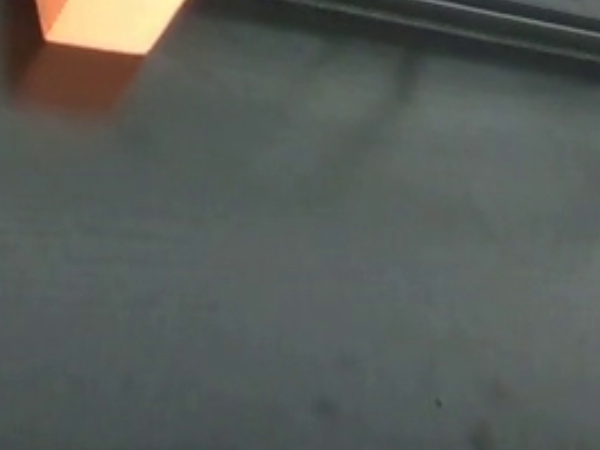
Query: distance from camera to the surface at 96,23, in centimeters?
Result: I'd say 42.0 centimeters.
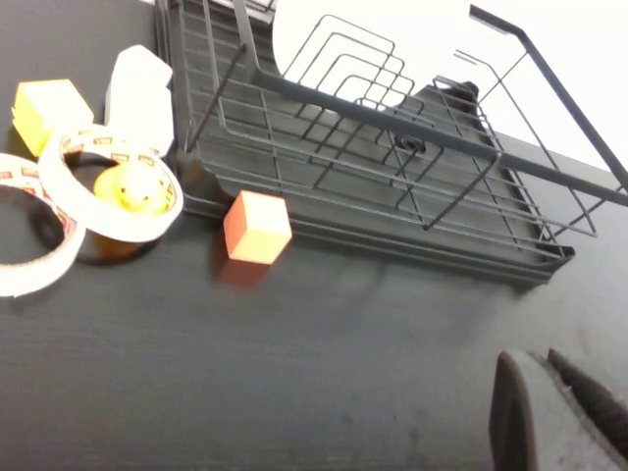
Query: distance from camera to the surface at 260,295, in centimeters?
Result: I'd say 42.9 centimeters.
